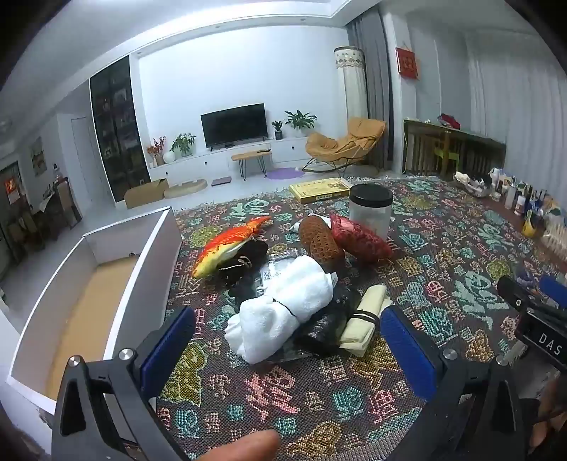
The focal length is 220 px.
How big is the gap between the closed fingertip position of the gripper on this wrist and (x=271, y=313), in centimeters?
13.2

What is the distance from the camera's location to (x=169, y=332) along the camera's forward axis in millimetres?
82

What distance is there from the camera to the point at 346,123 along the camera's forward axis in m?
2.777

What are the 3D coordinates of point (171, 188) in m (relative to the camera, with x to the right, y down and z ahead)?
(-1.693, -0.824, 2.834)

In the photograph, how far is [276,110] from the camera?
275.6 cm

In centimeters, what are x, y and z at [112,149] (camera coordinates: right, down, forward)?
(-278.6, -151.4, 241.9)

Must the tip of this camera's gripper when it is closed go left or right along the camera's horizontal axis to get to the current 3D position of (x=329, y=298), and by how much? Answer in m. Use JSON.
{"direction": "right", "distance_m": 0.057}

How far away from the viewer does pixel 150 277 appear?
13.06 inches

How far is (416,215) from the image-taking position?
0.565 metres

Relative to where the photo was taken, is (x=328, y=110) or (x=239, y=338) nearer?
(x=239, y=338)

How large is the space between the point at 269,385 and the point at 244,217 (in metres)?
0.494

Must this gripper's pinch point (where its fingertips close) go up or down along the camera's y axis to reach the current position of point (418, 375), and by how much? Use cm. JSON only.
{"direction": "down", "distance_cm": 1.8}

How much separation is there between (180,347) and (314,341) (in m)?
0.205

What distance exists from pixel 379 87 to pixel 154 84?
10.701 feet

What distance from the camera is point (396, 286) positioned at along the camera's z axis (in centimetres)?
36.2

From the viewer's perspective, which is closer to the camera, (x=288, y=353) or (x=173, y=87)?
(x=288, y=353)

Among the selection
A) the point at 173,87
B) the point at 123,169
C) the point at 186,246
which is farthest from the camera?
the point at 123,169

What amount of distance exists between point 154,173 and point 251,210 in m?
3.024

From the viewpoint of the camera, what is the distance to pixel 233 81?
2426mm

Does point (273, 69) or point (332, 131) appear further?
point (332, 131)

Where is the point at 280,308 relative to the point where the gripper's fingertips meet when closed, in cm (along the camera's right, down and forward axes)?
(-0.7, 4.5, 13.7)

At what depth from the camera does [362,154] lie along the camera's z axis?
2172 mm

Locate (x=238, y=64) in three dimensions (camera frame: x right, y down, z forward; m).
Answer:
(-0.683, -2.574, 2.294)

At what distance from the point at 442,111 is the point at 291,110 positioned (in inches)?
89.99

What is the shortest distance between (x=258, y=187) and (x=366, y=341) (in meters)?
2.417

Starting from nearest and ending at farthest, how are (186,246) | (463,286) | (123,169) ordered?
(463,286) → (186,246) → (123,169)

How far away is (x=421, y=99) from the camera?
6.712ft
